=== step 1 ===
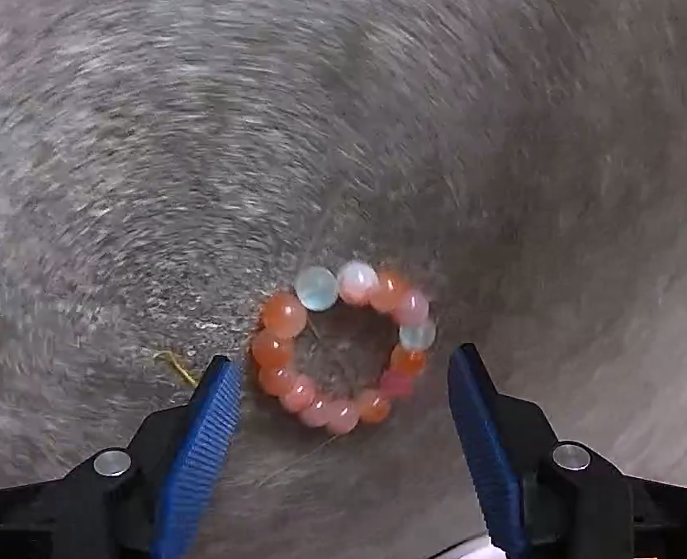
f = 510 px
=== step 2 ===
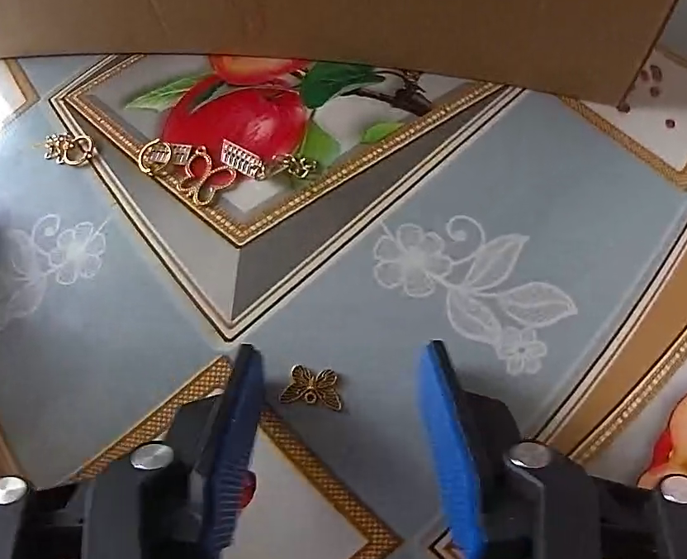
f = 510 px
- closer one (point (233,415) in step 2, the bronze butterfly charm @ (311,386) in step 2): point (233,415) in step 2
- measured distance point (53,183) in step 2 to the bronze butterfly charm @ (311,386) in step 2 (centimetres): 13
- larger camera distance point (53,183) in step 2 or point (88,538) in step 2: point (53,183) in step 2
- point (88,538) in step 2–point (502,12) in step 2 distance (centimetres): 18
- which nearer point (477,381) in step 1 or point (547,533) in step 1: point (547,533) in step 1
